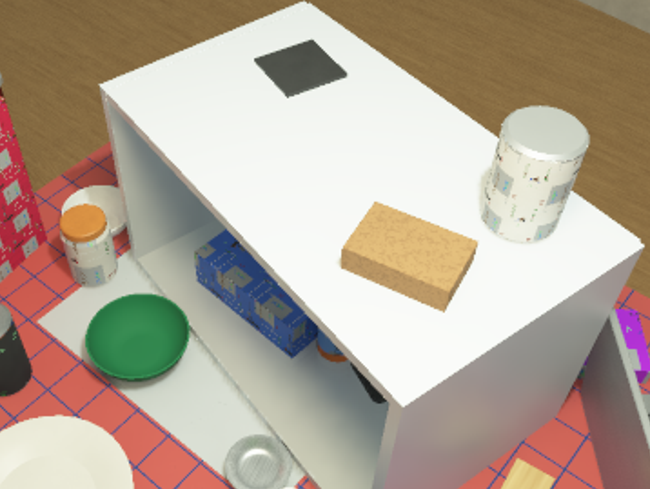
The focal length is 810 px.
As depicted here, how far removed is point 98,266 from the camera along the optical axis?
3.584 ft

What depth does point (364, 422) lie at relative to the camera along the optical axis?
3.246ft

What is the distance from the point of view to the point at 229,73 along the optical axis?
0.96 meters

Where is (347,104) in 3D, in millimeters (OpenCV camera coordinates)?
(24, -158, 925)

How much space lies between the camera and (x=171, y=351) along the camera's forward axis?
1.05 metres

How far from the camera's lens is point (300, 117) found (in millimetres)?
907

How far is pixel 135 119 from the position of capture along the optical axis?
893 millimetres

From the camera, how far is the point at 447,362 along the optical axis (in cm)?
69.6

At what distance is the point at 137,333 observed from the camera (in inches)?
42.12

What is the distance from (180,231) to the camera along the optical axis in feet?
3.84
